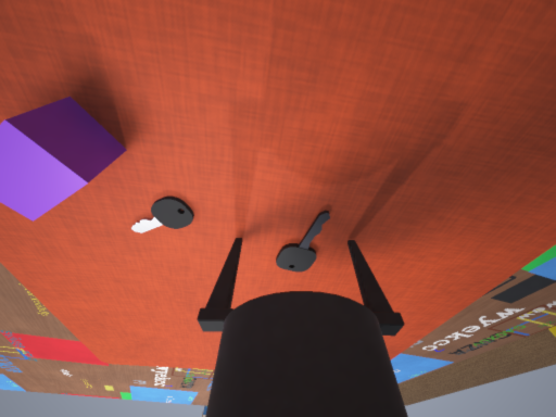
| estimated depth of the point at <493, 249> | 15.2cm |
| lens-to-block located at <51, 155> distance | 7.8cm |
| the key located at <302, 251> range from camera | 14.9cm |
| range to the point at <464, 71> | 8.6cm |
